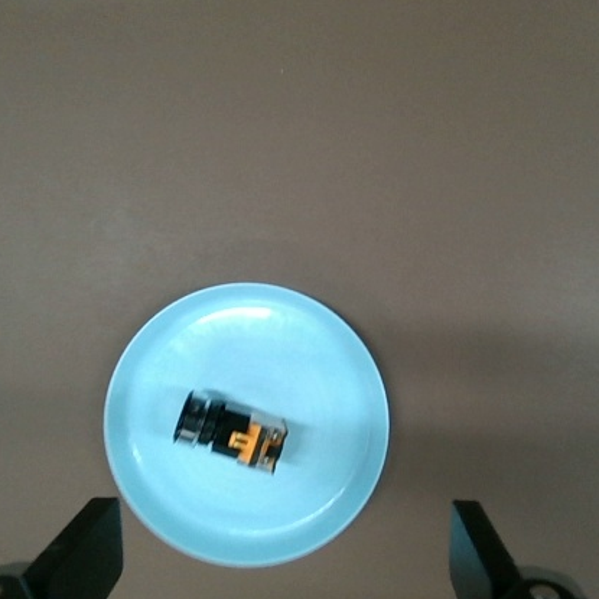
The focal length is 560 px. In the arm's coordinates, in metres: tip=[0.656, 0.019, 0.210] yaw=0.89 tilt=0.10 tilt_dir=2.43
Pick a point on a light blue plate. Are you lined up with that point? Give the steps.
Light blue plate: at (263, 345)
Where the gripper would land: (305, 416)
Gap right in the picture ≈ -0.028 m
Gap up in the picture ≈ 0.048 m
Picture right, in the arm's axes = (cos(yaw), sin(yaw)) = (cos(0.89), sin(0.89)) = (0.629, 0.777)
Picture up, in the arm's axes = (-sin(yaw), cos(yaw)) = (-0.777, 0.629)
Move = gap right · picture right + gap up · picture up = -0.028 · (0.629, 0.777) + 0.048 · (-0.777, 0.629) = (-0.055, 0.008) m
New position = tip + move = (0.656, 0.019) + (-0.055, 0.008) = (0.601, 0.027) m
Distance to move = √((-0.055)² + 0.008²) = 0.056 m
Lined up (within 0.02 m)? 0.056 ≥ 0.02, so no
